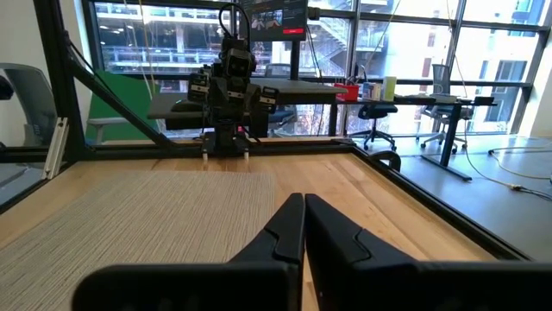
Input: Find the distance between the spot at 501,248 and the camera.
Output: 1.3 feet
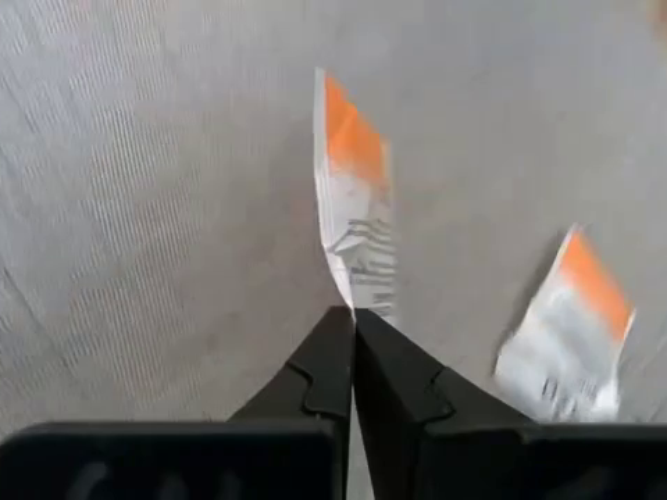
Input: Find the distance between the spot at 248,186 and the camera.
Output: 0.5 feet
